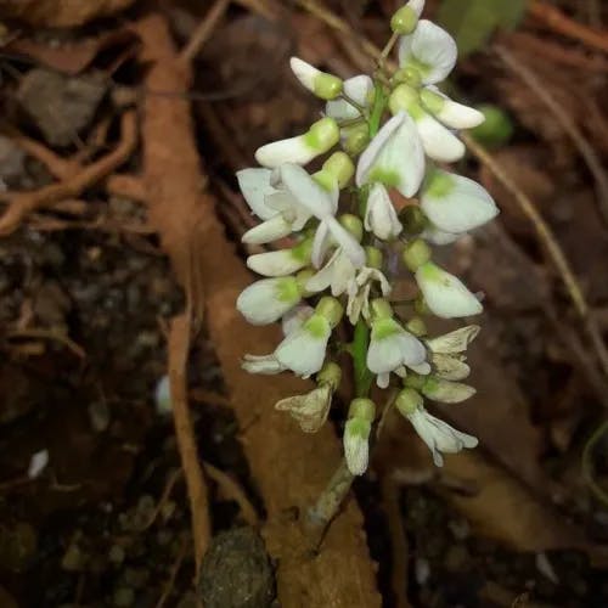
Q: Does the white flower with green tip at pixel <393, 157> lie beyond 9 centimetres of the camera? Format: JSON
A: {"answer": true}
Q: Does the spot at <501, 54> lie beyond 20 centimetres of the camera? Format: JSON
A: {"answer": true}
Q: Does the brown dry leaf at pixel <72, 50> lie beyond 20 centimetres of the camera? Format: JSON
A: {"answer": true}
Q: Does the white flower at pixel <296, 350> lie beyond 60 centimetres of the camera? Format: JSON
A: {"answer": false}
Q: Does the twig at pixel <187, 437> lie beyond 10 centimetres of the camera? Format: JSON
A: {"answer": true}
